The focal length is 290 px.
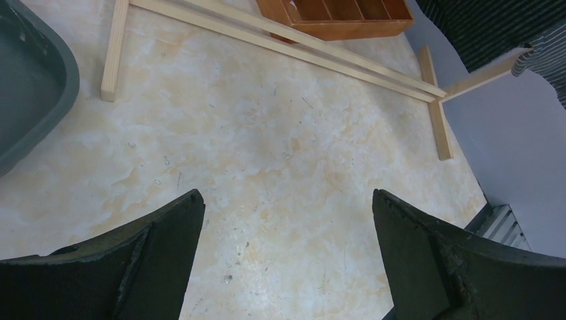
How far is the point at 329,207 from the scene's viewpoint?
16.21 inches

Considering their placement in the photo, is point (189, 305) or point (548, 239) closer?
point (189, 305)

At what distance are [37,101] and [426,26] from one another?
2.509 feet

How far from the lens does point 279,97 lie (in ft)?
1.378

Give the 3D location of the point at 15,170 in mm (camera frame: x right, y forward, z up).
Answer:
(-237, 247, -9)

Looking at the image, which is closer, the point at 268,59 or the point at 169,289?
the point at 169,289

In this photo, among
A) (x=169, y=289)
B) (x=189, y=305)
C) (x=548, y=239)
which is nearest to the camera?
(x=169, y=289)

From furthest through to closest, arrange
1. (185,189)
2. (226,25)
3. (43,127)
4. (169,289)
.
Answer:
(226,25), (185,189), (43,127), (169,289)

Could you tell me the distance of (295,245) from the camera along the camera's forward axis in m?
0.367

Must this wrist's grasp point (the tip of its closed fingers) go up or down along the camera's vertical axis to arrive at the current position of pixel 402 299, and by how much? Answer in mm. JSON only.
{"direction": "down", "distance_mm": 35}

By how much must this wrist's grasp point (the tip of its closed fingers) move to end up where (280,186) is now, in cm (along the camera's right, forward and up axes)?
(-0.9, 23.1, -1.5)

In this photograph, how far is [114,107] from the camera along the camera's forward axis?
302mm

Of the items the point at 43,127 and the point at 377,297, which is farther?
the point at 377,297

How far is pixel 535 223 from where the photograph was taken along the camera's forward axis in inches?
25.84

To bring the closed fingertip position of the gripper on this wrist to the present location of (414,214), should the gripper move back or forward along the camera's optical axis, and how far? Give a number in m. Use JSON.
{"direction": "back", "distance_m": 0.043}

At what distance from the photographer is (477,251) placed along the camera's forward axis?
0.073m

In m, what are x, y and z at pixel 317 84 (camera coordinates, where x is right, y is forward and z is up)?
(0.048, 0.468, 0.123)

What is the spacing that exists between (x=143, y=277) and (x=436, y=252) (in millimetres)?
89

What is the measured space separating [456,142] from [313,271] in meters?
0.477

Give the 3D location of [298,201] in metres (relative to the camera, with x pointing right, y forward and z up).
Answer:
(0.015, 0.387, -0.056)

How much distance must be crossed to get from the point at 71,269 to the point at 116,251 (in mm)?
16

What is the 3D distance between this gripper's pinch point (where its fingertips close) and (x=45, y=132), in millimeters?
200

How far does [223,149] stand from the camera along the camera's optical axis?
35.3 centimetres

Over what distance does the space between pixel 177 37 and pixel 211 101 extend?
0.301 ft

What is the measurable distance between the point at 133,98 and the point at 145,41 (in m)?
0.077

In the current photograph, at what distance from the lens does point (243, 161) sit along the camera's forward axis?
36.3 cm

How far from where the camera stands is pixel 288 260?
1.168ft
